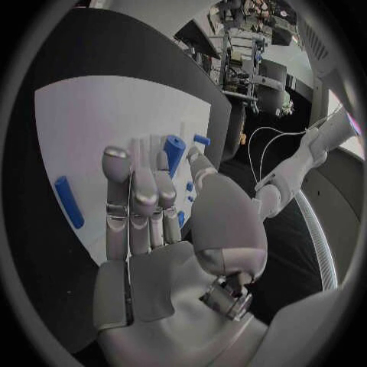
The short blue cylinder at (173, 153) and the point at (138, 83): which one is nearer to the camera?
The closer one is the point at (138, 83).
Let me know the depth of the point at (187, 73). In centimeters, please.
Estimated at 17.0 centimeters.
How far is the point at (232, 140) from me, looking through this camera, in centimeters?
136.9 centimeters.
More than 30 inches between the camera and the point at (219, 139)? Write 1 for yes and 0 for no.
0
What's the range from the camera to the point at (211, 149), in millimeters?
Somewhere near 451 millimeters.
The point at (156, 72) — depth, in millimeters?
119 millimeters.
